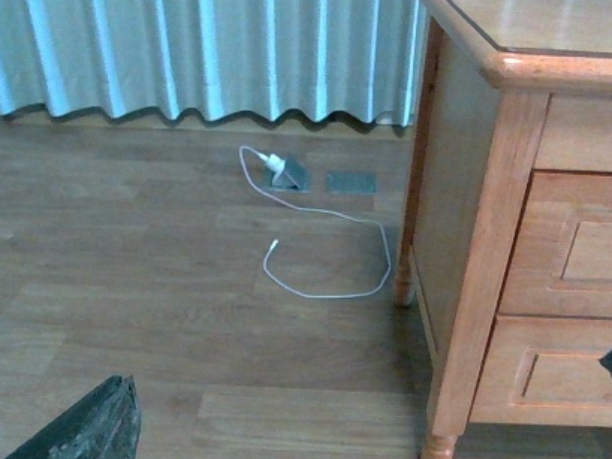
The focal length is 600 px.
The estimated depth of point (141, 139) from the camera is 66.7 inches.
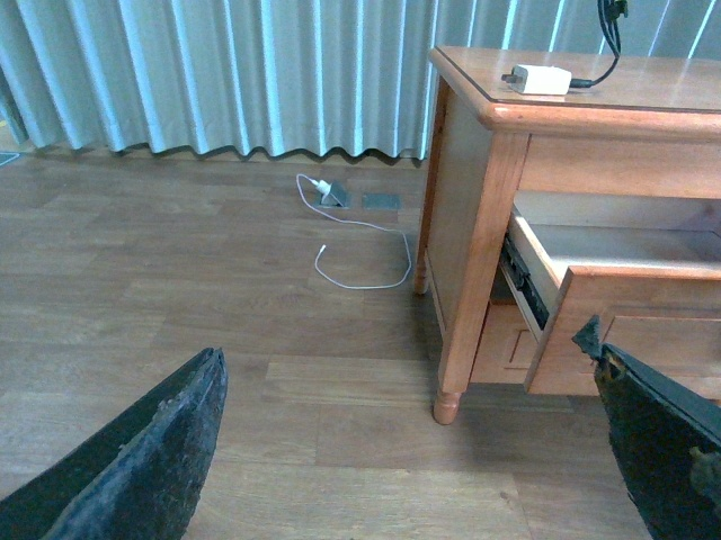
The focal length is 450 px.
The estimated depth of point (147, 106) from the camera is 62.3 inches.
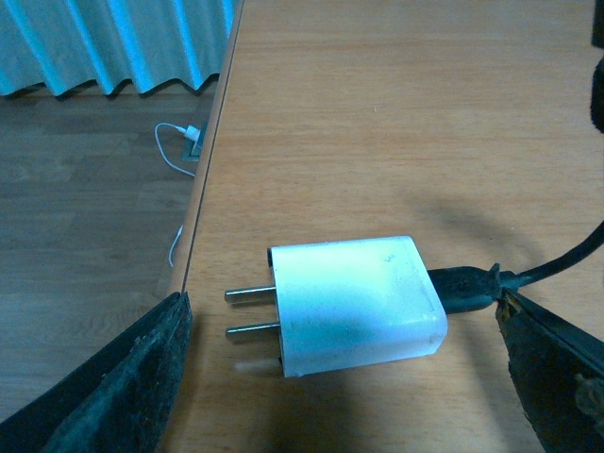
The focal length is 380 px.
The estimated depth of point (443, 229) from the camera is 6.1 inches.
